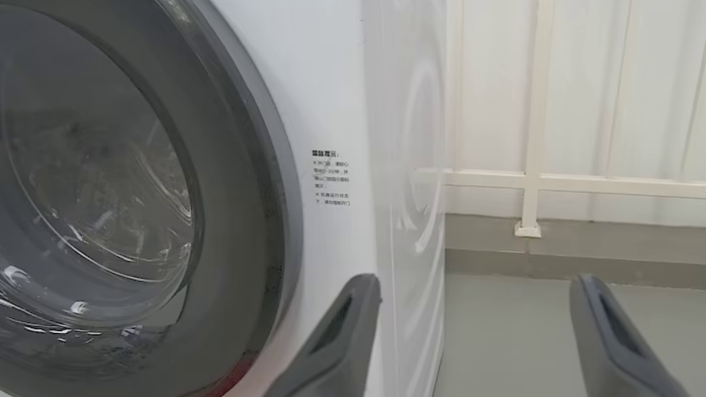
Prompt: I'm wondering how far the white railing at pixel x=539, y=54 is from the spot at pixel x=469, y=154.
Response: 0.328 m

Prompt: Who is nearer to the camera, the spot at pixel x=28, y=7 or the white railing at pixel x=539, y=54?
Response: The spot at pixel x=28, y=7

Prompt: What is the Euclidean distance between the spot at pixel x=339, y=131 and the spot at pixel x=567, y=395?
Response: 0.674 m

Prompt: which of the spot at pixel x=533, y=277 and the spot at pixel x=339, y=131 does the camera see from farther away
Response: The spot at pixel x=533, y=277

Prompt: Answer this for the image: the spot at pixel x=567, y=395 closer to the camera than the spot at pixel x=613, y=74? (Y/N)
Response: Y

